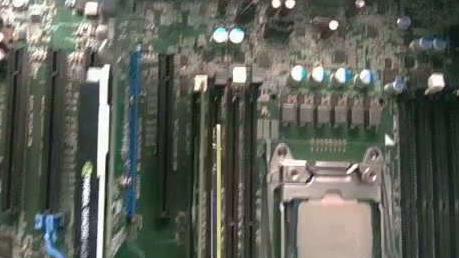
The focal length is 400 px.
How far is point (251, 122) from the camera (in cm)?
22.6
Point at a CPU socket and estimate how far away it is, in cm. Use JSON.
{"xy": [329, 228], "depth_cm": 22.1}
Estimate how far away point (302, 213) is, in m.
0.221
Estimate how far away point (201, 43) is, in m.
0.231
